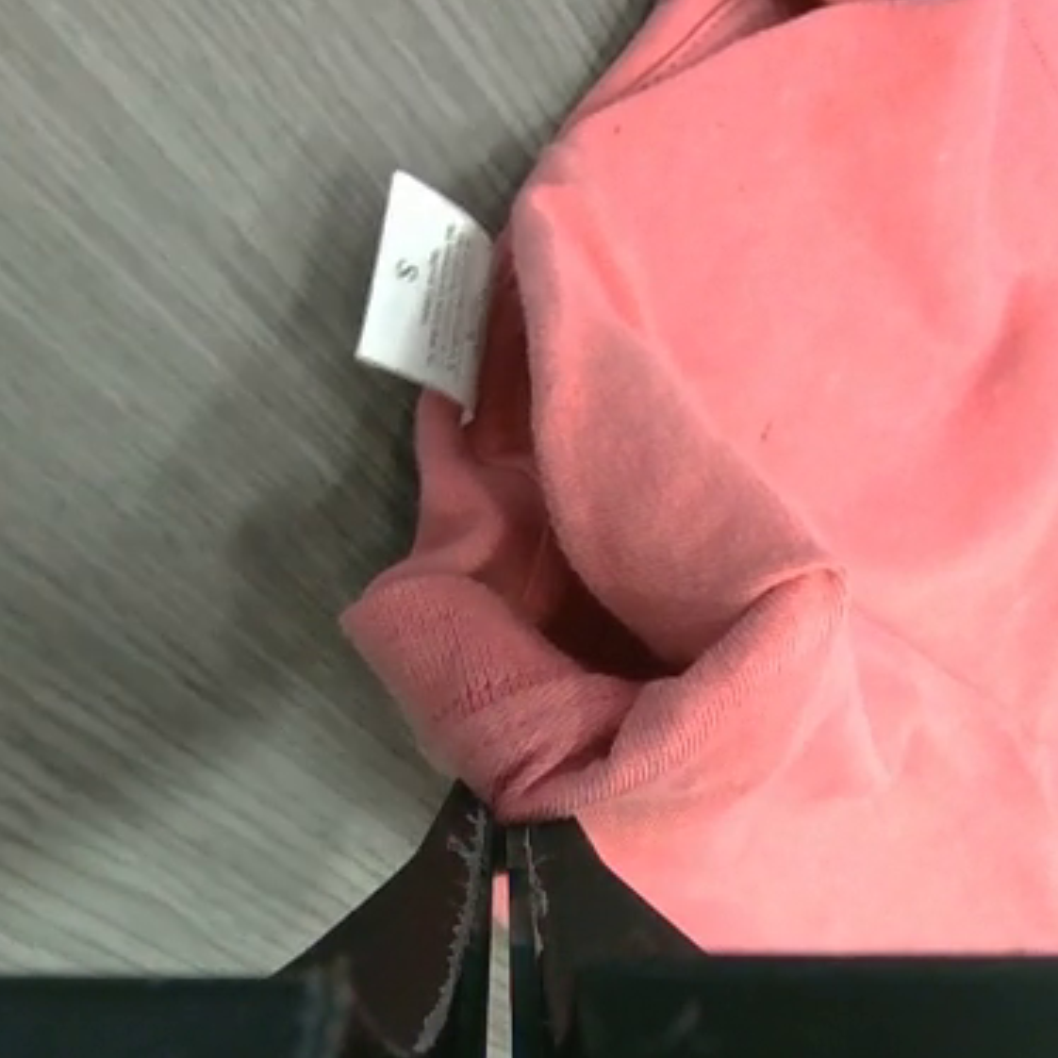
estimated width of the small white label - 1.8 cm.
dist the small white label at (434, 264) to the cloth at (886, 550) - 12.1 cm.
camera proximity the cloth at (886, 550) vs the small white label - The small white label.
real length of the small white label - 2.7 cm.
